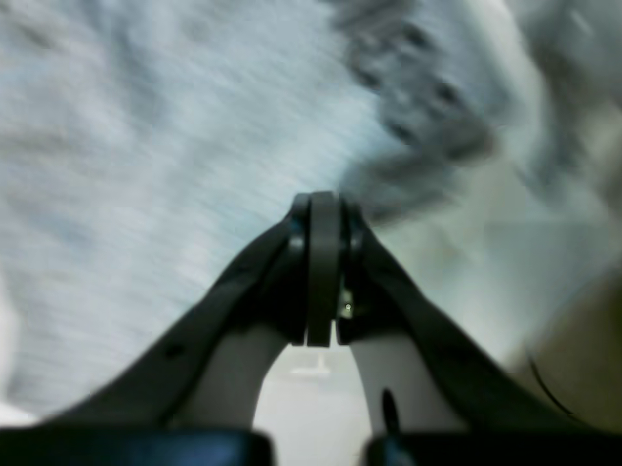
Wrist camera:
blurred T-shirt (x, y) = 130,162
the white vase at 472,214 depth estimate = not in the image
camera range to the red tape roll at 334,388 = not visible
